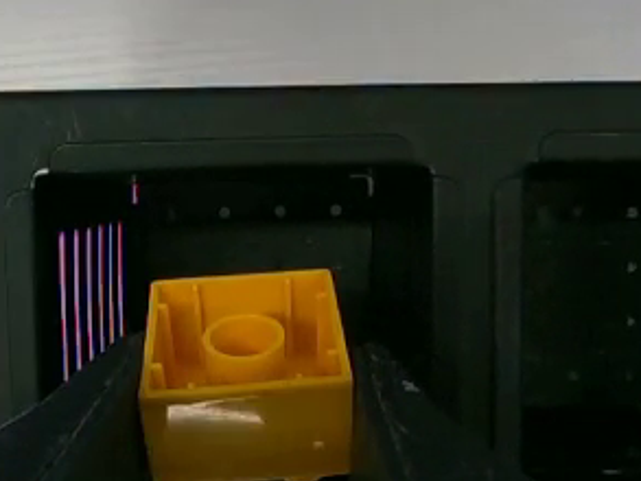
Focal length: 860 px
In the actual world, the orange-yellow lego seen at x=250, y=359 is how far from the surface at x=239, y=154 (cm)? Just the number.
4.7
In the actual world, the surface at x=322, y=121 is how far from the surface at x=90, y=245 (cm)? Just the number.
7.0
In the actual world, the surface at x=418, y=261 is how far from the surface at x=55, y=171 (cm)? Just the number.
7.4
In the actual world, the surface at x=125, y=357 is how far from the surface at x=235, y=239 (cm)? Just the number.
14.2
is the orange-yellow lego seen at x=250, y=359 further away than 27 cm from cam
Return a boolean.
False
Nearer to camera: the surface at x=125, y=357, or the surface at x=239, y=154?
surface at x=125, y=357
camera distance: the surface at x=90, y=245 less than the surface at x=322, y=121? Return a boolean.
False
